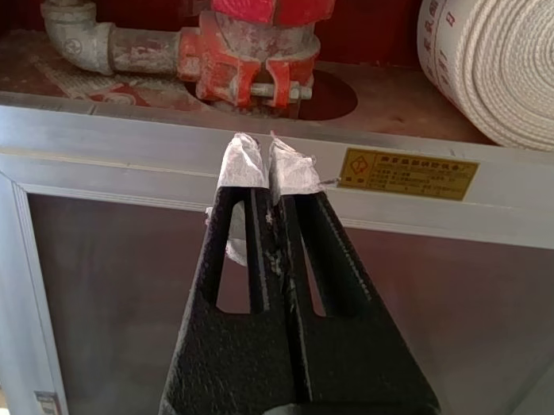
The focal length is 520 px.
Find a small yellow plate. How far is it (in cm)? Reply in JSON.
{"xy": [408, 173], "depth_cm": 34.7}
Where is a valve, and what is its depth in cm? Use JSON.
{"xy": [269, 7], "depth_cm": 33.0}
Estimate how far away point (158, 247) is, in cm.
40.8
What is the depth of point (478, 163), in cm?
34.0
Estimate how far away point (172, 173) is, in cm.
35.8
